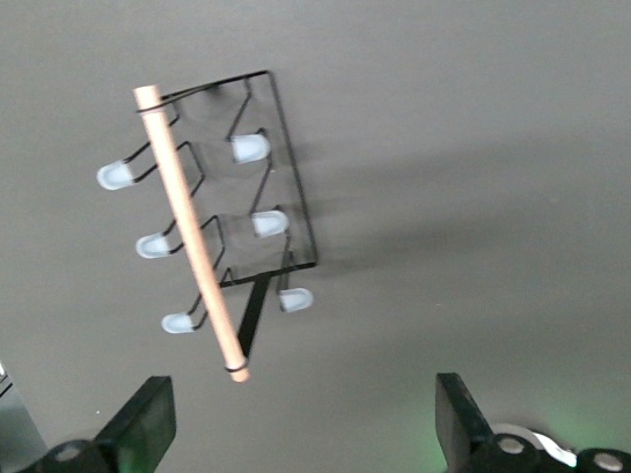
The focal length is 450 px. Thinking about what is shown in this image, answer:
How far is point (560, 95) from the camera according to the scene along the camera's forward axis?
0.462 m

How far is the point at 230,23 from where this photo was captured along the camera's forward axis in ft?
1.465

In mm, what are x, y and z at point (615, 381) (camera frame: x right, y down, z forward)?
(414, 200, 597)

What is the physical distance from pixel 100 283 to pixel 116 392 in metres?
0.169

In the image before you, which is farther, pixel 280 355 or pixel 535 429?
pixel 535 429

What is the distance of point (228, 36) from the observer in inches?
17.76

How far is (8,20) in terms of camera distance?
452mm

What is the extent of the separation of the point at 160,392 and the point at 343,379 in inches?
19.46

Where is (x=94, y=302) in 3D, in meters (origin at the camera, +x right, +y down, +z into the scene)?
(-0.276, 0.082, 0.570)

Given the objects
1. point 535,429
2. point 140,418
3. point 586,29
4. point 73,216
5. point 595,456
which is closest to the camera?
point 595,456

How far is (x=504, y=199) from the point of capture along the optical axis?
0.506m

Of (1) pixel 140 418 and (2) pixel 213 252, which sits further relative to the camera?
(2) pixel 213 252

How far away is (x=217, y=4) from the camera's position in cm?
44.0

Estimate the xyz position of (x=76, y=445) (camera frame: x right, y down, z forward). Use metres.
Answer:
(-0.057, 0.050, 0.109)

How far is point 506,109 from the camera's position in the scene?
0.468 metres

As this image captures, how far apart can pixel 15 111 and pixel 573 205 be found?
0.625 metres

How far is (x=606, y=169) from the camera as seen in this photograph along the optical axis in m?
0.489

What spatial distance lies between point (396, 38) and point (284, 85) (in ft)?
0.404

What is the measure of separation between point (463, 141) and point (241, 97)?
9.58 inches

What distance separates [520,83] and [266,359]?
44.8 centimetres

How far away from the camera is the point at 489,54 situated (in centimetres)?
44.9

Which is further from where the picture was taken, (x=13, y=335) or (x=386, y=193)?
(x=13, y=335)

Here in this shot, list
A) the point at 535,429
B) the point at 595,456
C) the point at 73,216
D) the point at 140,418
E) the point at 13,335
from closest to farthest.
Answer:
the point at 595,456 < the point at 140,418 < the point at 73,216 < the point at 13,335 < the point at 535,429
